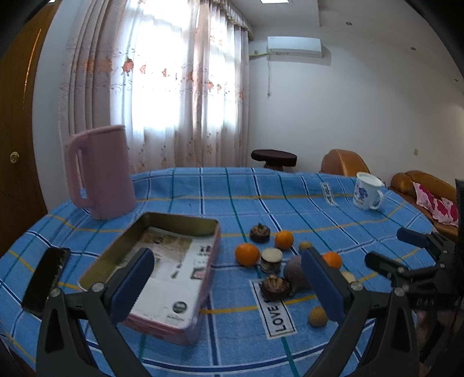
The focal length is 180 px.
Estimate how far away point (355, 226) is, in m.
0.35
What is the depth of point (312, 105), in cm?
207.5
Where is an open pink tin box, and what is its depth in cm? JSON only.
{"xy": [180, 222], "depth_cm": 31.0}
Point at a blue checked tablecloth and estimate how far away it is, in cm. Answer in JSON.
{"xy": [232, 197], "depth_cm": 47.6}
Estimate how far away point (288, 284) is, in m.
0.20
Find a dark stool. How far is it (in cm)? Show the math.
Position in the image: (274, 158)
Edge pixels: (250, 156), (296, 163)
Span in the image = √((296 − 250)² + (163 − 156)²) = 47 px
Actual span ≈ 59.0 cm
Distance from the camera = focal length × actual span ÷ span in the image = 180 × 59.0 ÷ 47 = 226.0 cm
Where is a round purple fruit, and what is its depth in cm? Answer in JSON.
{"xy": [294, 274], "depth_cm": 20.2}
